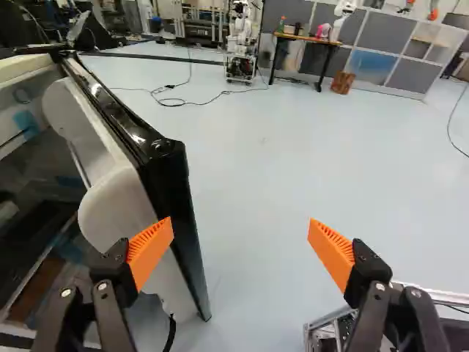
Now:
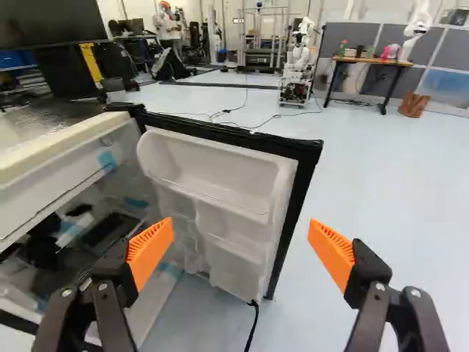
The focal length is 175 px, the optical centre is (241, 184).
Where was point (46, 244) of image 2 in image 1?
out of view
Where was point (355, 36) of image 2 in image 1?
[293, 13]
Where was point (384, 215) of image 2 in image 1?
[326, 175]
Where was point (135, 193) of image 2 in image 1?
[70, 170]
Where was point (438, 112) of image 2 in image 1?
[363, 89]
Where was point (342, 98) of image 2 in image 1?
[284, 76]
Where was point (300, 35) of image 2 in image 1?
[241, 5]
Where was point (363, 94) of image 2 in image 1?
[301, 73]
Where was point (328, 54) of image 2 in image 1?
[269, 30]
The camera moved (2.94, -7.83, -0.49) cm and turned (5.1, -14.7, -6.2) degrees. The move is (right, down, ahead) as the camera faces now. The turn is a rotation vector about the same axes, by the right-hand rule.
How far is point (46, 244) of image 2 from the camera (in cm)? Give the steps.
Match in image 1: out of view, so can't triangulate
Depth ≈ 56.1 cm
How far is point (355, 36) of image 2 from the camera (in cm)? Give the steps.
Match in image 1: (293, 13)
Lens distortion: too large to triangulate
Depth ≈ 274.1 cm
